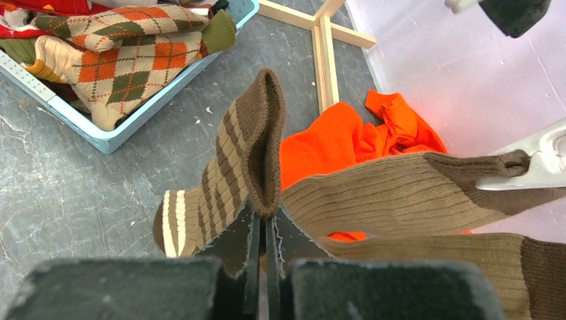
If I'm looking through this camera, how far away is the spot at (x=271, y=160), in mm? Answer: 116 mm
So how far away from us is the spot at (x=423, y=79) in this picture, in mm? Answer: 600 mm
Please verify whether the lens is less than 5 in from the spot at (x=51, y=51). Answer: nope
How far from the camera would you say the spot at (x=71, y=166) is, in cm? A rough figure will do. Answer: 36 cm
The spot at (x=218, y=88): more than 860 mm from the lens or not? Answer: nope
